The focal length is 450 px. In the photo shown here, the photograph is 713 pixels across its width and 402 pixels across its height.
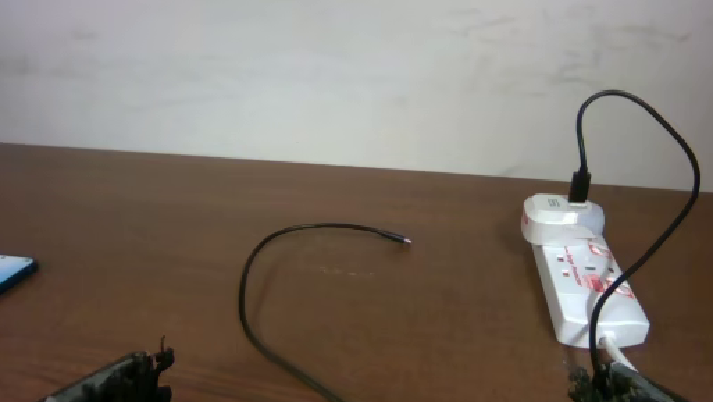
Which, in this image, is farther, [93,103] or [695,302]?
[93,103]

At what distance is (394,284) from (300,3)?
1.248ft

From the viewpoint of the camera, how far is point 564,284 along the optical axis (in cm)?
36.1

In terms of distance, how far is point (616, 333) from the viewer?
0.323m

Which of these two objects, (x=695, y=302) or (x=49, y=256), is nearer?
(x=695, y=302)

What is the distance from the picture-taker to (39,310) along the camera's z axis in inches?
15.60

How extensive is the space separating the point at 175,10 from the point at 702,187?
72.9 centimetres

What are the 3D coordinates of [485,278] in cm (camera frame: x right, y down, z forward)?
(12.1, 7.3, 41.6)

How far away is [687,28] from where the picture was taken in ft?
1.592

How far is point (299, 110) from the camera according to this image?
2.114ft

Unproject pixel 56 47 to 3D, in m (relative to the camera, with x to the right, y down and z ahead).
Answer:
(-0.443, -0.226, 0.688)

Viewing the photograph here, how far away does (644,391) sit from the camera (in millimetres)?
73

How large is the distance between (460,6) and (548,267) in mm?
331

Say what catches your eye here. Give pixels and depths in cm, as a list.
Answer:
- socket (588,287): 35.6 cm

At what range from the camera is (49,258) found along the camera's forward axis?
0.471m

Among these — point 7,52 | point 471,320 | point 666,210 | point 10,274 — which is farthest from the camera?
point 7,52

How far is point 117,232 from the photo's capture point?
514 mm

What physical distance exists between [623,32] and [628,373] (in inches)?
21.46
